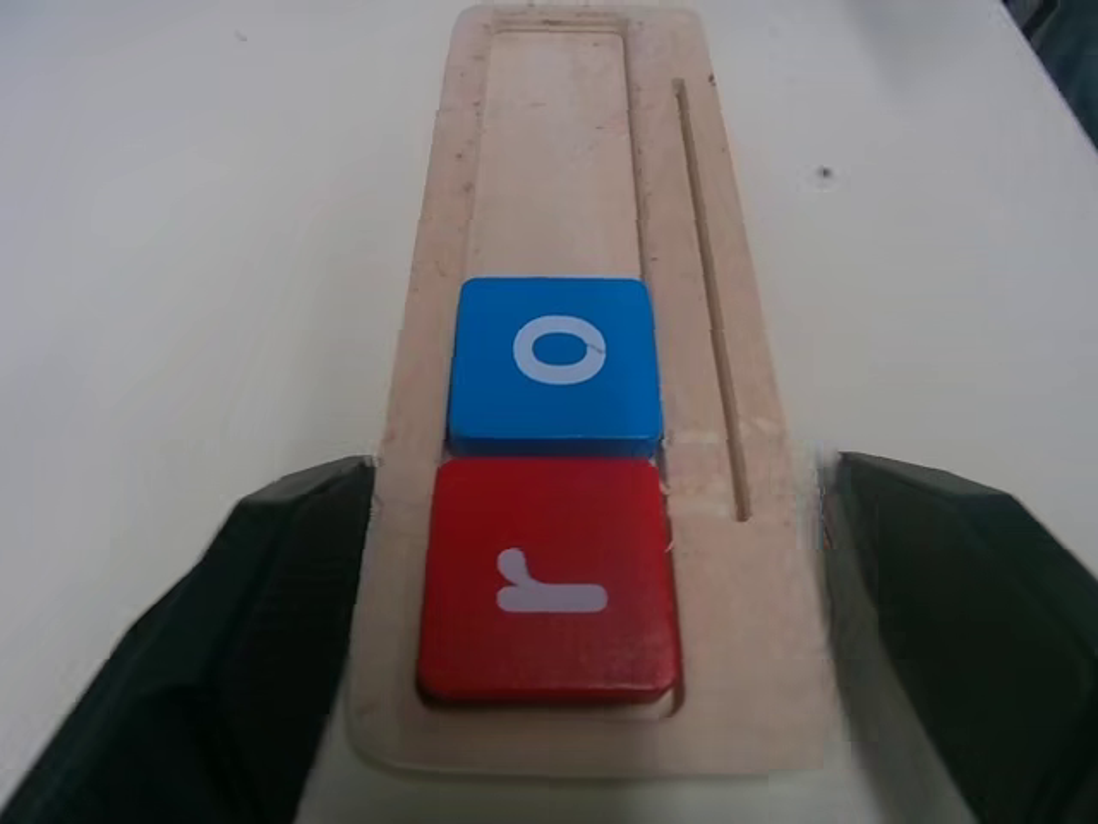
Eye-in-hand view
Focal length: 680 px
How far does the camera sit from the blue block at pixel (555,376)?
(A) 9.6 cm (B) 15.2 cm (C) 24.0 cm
A
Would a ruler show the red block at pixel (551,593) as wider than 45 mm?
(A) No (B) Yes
A
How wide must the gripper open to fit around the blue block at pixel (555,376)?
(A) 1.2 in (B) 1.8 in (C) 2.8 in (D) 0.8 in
A
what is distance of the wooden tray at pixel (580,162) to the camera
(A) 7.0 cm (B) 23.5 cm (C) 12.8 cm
C
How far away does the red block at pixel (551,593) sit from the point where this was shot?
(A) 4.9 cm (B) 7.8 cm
B
